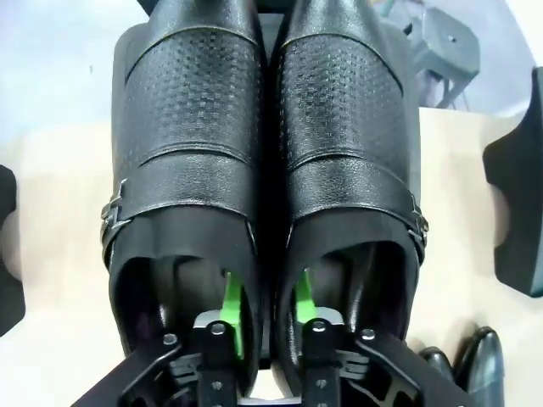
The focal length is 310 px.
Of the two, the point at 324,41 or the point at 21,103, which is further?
the point at 21,103

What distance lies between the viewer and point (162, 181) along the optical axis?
0.361 ft

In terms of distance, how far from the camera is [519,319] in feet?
0.97

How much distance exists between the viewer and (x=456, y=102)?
1.13 metres

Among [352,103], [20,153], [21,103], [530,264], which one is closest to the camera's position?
[352,103]

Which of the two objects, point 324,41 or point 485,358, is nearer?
point 324,41

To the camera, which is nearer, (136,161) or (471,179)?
(136,161)

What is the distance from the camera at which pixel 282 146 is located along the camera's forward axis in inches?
5.35

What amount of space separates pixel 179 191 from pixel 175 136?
0.086ft

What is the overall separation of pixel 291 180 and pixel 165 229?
0.180 ft

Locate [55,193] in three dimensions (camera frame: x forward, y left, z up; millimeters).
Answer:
(268, 226, 15)

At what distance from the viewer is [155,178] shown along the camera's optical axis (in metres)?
0.11

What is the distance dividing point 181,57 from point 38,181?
0.837 feet

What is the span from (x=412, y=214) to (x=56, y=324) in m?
0.33

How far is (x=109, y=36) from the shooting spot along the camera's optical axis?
1.07 meters

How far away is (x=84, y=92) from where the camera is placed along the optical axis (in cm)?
103.2

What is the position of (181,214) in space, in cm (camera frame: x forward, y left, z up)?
(10.3, 3.1, -0.2)

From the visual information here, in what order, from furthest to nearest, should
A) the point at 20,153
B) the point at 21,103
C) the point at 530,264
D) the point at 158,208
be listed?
the point at 21,103
the point at 20,153
the point at 530,264
the point at 158,208

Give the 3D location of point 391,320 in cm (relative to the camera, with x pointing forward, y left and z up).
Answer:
(12.9, -5.6, -5.2)

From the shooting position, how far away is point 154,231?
0.331 feet

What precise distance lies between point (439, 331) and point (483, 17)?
1.90 m

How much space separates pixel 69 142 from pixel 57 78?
1.15m

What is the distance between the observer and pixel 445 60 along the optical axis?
0.89 metres
